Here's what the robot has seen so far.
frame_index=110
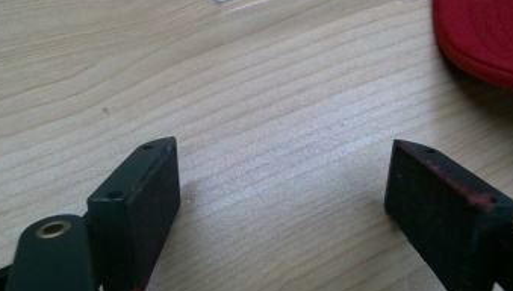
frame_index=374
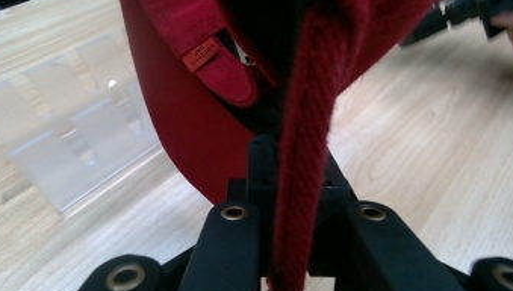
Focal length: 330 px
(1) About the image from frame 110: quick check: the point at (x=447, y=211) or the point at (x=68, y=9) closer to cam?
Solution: point at (x=447, y=211)
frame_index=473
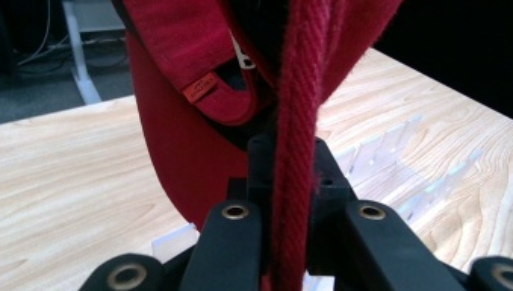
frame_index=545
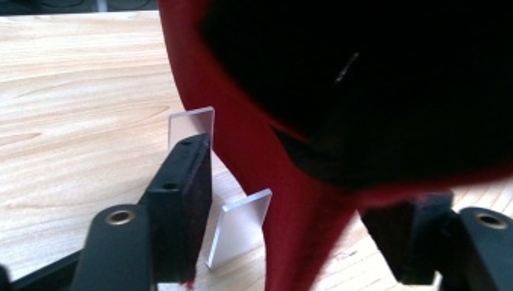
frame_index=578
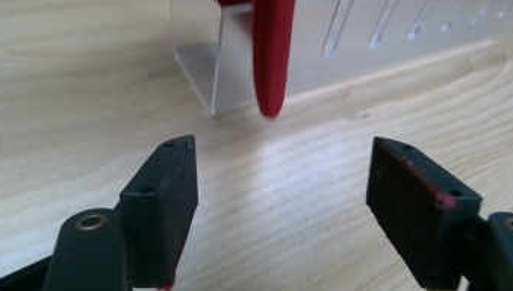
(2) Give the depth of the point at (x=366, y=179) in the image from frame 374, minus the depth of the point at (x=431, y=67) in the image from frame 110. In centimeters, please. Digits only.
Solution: 11.6
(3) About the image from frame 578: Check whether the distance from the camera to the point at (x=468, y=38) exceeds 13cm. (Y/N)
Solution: Y
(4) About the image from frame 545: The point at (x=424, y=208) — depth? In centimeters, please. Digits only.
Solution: 7.4
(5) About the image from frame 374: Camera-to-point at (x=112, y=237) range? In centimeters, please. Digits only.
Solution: 21.7
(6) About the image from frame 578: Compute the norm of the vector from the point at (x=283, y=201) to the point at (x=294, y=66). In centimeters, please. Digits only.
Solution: 8.2
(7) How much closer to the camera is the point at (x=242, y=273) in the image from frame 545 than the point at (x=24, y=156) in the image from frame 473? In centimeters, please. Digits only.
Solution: 10.7
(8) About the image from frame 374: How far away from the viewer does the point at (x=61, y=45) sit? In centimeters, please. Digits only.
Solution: 35.4
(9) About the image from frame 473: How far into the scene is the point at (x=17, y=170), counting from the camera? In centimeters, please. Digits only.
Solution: 29.1
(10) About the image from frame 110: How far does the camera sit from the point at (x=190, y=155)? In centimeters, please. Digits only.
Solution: 11.4
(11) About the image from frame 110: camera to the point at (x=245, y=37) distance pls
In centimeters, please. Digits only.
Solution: 14.2
